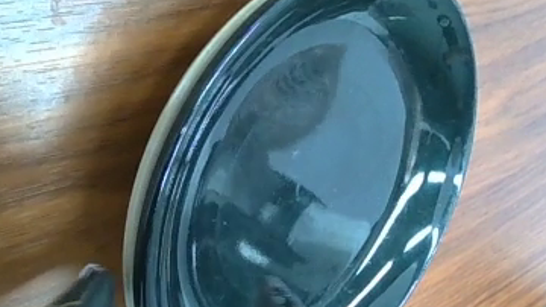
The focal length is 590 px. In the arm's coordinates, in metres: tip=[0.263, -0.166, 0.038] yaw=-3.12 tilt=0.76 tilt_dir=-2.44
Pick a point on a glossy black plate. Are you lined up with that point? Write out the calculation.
Glossy black plate: pixel (328, 155)
Spot straight below the gripper: (170, 276)
Offset right in the picture ≈ 0.069 m
Offset up in the picture ≈ 0.016 m
Picture right, in the arm's axes = (cos(yaw), sin(yaw)) = (cos(-3.12), sin(-3.12)) = (-1.000, -0.022)
Picture up, in the arm's axes = (-sin(yaw), cos(yaw)) = (0.022, -1.000)
Move = offset right × picture right + offset up × picture up = 0.069 × (-1.000, -0.022) + 0.016 × (0.022, -1.000) = (-0.069, -0.018) m
New position = tip + move = (0.263, -0.166) + (-0.069, -0.018) = (0.194, -0.184) m
Length of the move = √((-0.069)² + (-0.018)²) = 0.071 m
Lined up (within 0.02 m)? 0.071 ≥ 0.02, so no
